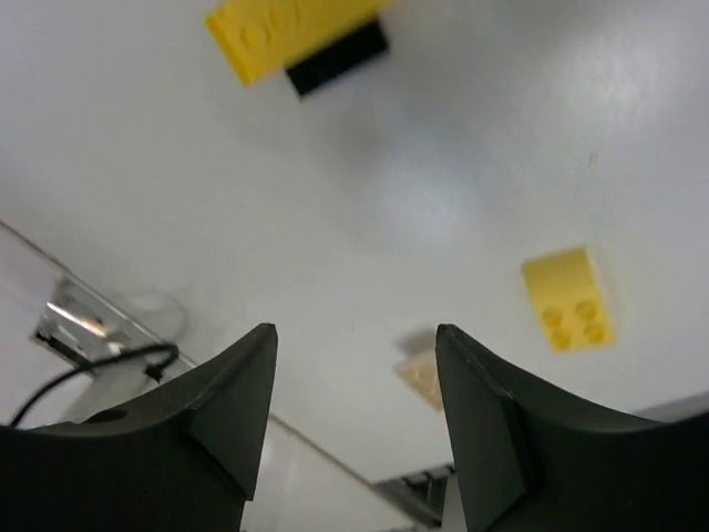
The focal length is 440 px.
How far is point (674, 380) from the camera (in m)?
0.252
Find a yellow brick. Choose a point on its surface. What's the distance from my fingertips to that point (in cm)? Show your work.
Where the fingertips would meet: at (354, 334), depth: about 14.9 cm
Yellow brick: at (562, 283), depth: about 21.3 cm
Ahead = object depth - fingertip depth = 21.3 - 14.9 = 6.4 cm
Right of the fingertips: about 10.1 cm
Down from the fingertips: about -1.6 cm
Straight-line distance = sqrt(ahead^2 + right^2 + down^2) = sqrt(6.4^2 + 10.1^2 + (-1.6)^2) = 12.1 cm
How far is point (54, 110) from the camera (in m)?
0.244
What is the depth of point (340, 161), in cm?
21.9
